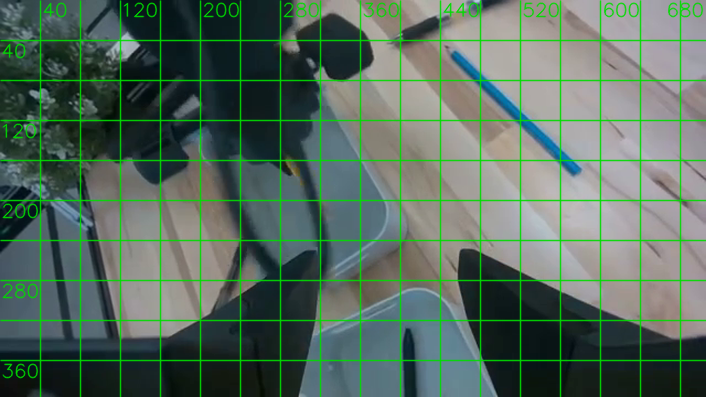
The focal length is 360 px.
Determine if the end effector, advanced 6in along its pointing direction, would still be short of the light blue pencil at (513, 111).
yes
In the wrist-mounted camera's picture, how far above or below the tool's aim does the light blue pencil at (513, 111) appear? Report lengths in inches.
0.8in up
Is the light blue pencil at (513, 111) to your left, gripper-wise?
no
